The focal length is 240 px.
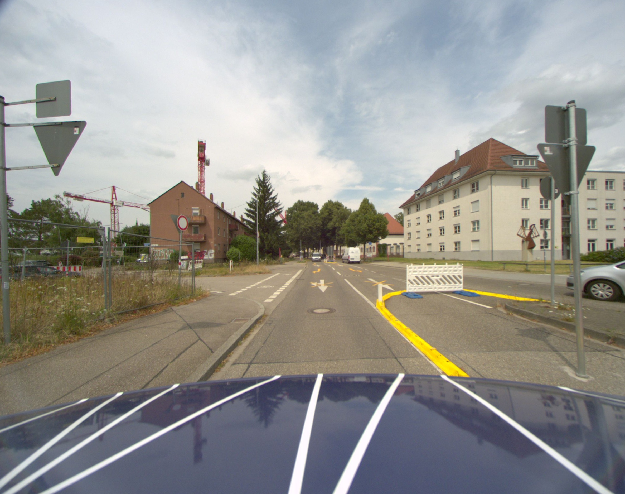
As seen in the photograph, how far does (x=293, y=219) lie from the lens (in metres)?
71.8

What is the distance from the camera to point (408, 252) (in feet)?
169

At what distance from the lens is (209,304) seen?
8.12m

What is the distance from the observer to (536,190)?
30.7m

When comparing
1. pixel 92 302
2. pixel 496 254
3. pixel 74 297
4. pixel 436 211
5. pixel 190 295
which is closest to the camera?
pixel 74 297

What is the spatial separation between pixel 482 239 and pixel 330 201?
149ft

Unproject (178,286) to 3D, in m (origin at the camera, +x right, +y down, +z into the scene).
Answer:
(-4.47, 1.33, 8.17)

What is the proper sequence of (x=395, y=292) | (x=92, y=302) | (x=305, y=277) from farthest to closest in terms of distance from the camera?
(x=305, y=277)
(x=395, y=292)
(x=92, y=302)

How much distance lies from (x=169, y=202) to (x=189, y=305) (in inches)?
1437

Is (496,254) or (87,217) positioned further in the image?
(87,217)

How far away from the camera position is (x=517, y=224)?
99.6ft

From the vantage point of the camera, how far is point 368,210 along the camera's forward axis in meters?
41.1

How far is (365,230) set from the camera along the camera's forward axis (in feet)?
129

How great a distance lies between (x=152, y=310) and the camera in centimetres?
641

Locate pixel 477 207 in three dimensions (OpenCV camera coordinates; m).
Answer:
(22.74, -5.44, 32.36)

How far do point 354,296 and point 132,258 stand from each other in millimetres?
59792

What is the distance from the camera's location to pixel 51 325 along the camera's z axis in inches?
166

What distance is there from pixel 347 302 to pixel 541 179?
40940 millimetres

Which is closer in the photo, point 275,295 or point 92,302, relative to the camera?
point 92,302

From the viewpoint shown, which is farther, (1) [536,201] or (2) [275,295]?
(1) [536,201]

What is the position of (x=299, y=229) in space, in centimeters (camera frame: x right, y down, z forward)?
(-325, -447, 6078)

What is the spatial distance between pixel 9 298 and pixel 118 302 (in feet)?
9.35

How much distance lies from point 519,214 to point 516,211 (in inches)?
22.9
